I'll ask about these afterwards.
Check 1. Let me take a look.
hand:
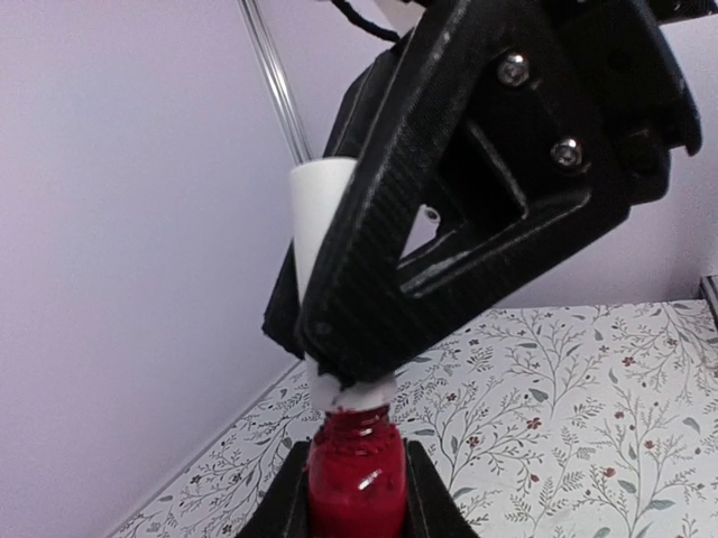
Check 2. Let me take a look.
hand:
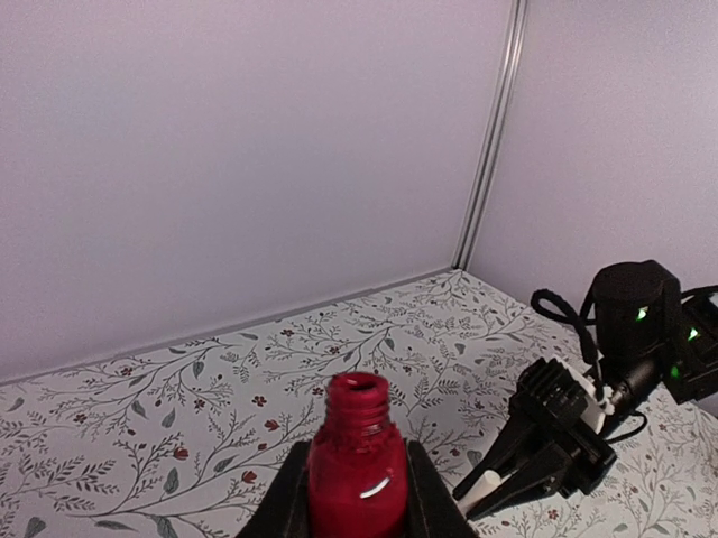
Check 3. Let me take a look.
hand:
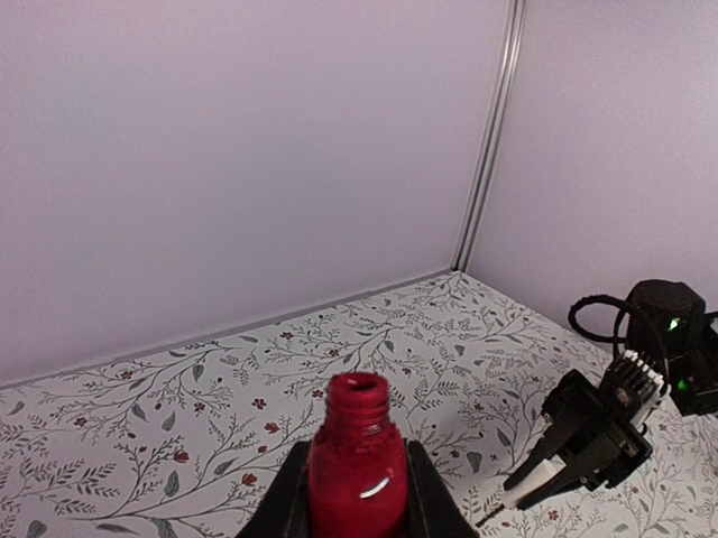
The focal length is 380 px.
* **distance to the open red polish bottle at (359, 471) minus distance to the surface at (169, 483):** -229 millimetres
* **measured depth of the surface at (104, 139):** 343 millimetres
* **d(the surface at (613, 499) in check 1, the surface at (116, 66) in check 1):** 858 millimetres
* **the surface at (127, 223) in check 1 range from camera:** 502 millimetres
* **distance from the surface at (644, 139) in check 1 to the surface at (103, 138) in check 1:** 620 millimetres
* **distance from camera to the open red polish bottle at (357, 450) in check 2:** 68 millimetres
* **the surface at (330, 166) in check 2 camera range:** 574 millimetres
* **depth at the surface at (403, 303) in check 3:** 699 millimetres
